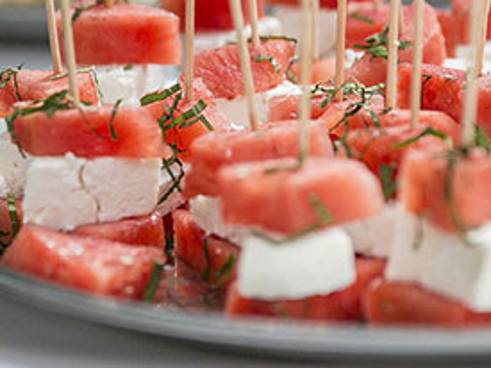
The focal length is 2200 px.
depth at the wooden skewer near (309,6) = 520 mm
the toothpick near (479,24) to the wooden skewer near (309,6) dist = 62 mm
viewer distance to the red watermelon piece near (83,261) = 543 mm
